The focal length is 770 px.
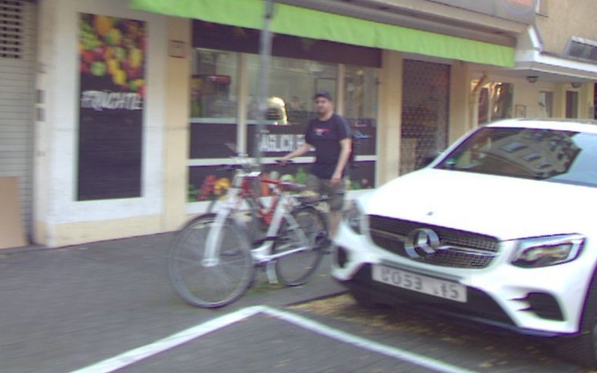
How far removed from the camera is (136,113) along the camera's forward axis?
8736 mm

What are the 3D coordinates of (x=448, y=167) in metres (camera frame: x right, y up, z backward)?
(1.20, 0.16, -6.78)

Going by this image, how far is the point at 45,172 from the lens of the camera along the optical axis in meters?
8.00

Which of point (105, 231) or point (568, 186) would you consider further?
point (105, 231)

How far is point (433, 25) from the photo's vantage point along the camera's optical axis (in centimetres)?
1202

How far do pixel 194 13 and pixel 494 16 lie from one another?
671cm

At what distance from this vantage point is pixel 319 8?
973 cm

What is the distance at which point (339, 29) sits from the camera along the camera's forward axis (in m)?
10.1

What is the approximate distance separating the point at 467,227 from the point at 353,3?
17.6 feet

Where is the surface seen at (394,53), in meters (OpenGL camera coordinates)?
(1.51, 2.10, -13.12)

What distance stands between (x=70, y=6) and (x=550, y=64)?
1001 cm

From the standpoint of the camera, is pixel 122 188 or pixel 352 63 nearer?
pixel 122 188

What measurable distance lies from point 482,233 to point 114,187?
4.48 m

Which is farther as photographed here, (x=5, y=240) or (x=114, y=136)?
(x=114, y=136)

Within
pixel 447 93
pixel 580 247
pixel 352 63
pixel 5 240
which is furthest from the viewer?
pixel 447 93

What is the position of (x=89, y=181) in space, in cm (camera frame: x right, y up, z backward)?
(-231, 3, -828)

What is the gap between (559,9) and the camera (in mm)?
18208

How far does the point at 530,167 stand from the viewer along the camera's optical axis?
21.7 feet

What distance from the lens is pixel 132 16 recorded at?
862 cm

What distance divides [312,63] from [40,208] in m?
7.47

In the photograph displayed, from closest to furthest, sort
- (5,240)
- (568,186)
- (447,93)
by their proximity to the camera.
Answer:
(568,186), (5,240), (447,93)

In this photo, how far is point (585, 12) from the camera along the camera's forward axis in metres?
19.4

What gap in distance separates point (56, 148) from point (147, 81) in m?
1.49
